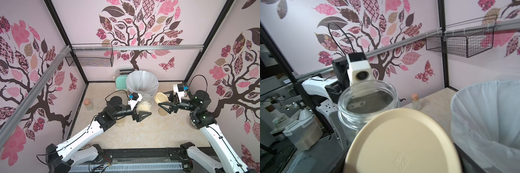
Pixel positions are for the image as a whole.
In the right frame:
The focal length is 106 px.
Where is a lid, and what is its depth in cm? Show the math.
Pixel: (402, 151)
Opposite edges: (349, 148), (454, 148)
Apparent size = 454 - 349 = 105 px
Actual size ≈ 7.3 cm
Distance = focal length · actual size / apparent size = 106 · 7.3 / 105 = 7.4 cm
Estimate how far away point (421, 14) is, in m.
0.722
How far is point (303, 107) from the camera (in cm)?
78.0
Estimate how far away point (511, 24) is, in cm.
42.5
